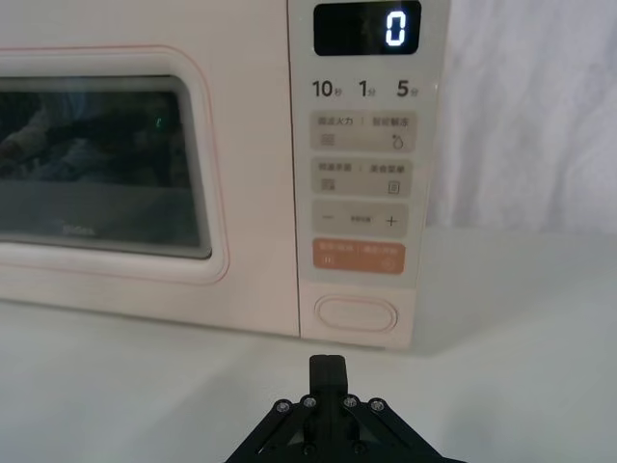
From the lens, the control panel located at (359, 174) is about 0.222 m away.
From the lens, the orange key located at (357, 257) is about 0.246 m away.
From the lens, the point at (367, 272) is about 0.250 m away.
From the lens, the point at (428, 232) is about 0.475 m away.
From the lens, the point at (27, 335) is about 0.314 m away.
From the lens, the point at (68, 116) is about 0.249 m away.
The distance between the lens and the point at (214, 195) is 0.250 m.
